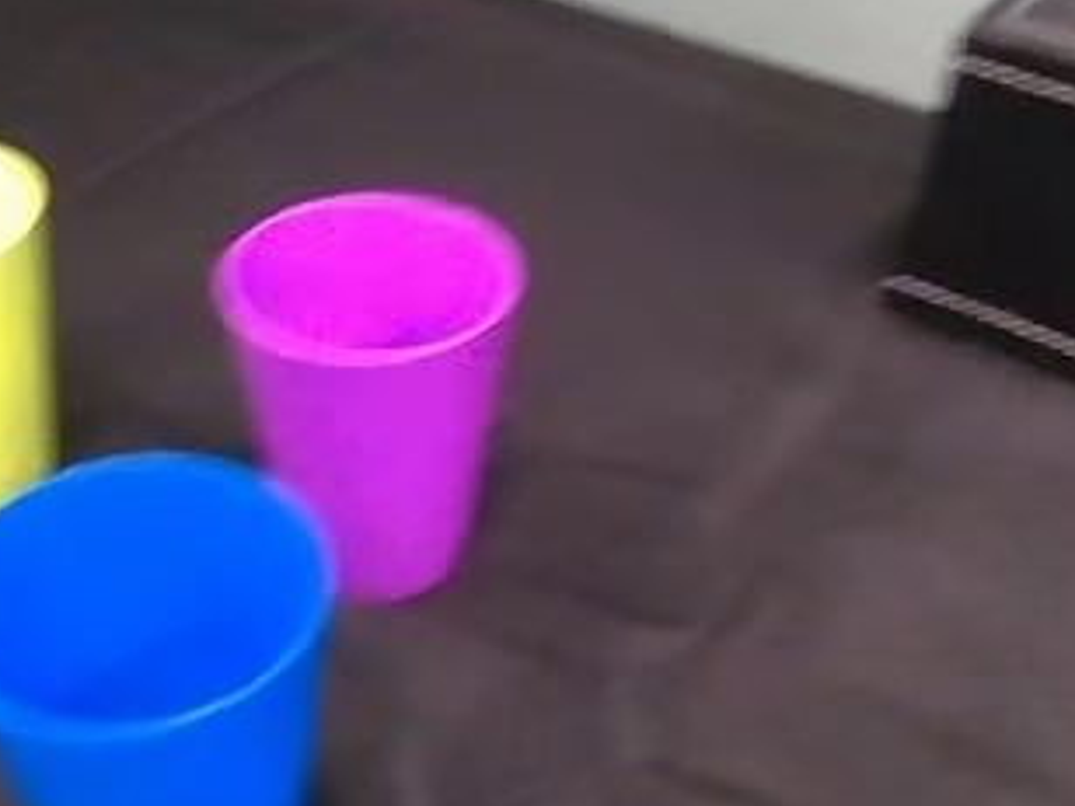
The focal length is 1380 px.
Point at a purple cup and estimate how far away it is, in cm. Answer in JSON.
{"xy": [364, 305], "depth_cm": 33.6}
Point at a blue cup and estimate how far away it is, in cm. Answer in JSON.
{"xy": [123, 629], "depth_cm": 26.7}
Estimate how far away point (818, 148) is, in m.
0.526
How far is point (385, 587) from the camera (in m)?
0.334
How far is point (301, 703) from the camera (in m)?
0.231
